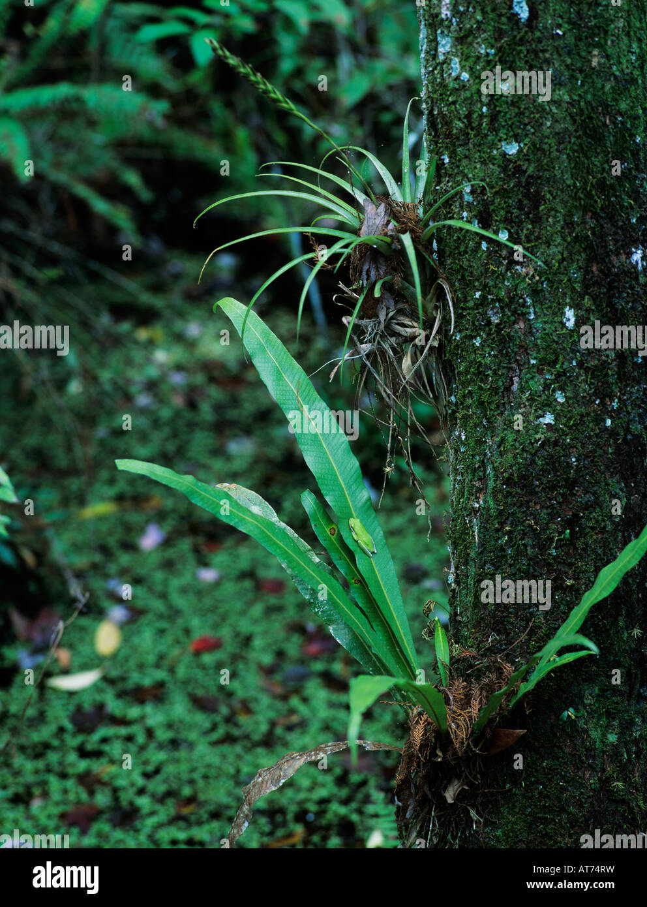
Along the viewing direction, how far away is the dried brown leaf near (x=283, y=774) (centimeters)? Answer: 101.1
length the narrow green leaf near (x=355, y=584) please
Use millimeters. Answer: 199
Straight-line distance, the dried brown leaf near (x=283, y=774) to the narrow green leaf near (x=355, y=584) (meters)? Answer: 0.193
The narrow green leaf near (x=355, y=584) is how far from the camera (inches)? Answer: 42.6
